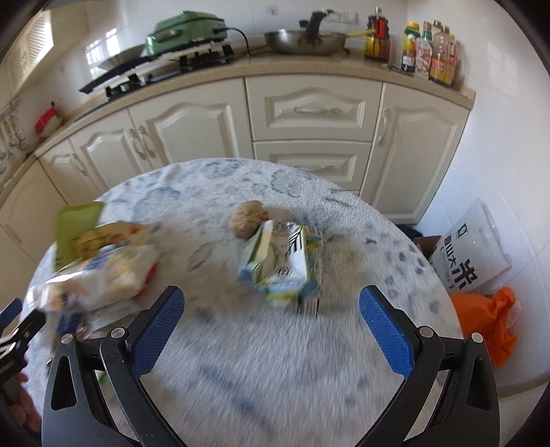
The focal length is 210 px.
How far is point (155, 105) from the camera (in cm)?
51.9
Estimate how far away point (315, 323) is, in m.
0.14
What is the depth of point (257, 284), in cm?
14.3
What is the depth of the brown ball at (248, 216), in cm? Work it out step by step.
True size ≈ 3.8 cm
Opposite edges: (232, 233), (262, 203)
Size in pixels = sqrt((262 - 232)^2 + (233 - 203)^2) = 42 px
Distance from the camera = focal length * true size / size in pixels = 210 * 3.8 / 42 = 19.0 cm
